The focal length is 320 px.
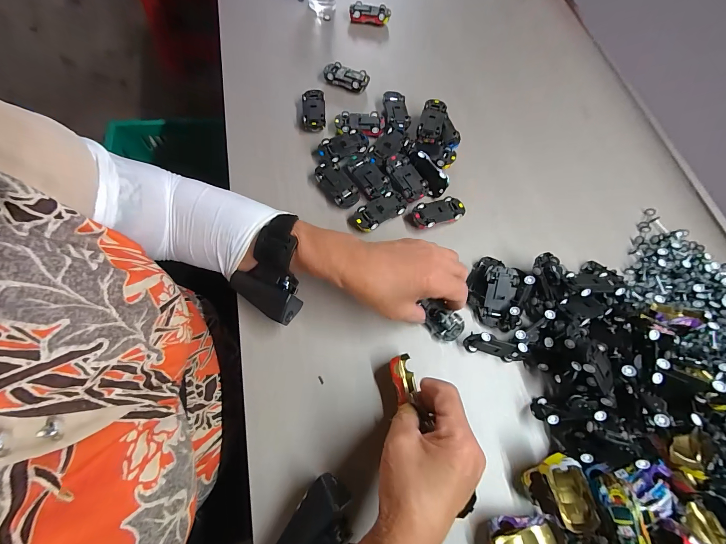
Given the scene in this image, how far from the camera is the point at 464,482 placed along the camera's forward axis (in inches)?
8.40

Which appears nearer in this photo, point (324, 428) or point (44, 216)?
point (44, 216)

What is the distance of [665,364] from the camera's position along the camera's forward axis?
0.285 meters

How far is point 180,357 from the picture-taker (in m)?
0.266

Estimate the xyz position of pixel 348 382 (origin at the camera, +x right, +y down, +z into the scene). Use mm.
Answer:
(-14, 110, 316)

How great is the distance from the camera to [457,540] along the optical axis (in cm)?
28.0

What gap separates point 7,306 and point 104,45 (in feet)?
6.169

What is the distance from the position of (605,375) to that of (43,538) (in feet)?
1.306

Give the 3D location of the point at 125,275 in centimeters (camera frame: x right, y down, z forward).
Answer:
(-17.4, 0.3, 23.2)

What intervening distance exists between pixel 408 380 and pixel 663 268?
0.340 meters

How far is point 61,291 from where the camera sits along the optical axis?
0.191 m

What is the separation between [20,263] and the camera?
173mm

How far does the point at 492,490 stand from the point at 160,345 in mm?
322

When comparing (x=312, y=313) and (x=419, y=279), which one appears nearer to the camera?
(x=419, y=279)

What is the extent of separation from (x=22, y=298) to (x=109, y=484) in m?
0.118

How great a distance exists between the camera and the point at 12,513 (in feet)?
0.478

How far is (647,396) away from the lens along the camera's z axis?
0.913ft

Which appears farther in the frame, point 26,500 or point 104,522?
point 104,522

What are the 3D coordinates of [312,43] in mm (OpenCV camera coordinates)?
(-77, -348, 481)

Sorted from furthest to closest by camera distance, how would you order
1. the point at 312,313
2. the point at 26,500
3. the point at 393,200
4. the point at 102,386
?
1. the point at 393,200
2. the point at 312,313
3. the point at 102,386
4. the point at 26,500

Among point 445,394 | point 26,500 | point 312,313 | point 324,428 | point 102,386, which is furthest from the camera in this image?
point 312,313

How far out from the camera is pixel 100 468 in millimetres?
187

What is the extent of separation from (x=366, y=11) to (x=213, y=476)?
65.9 cm
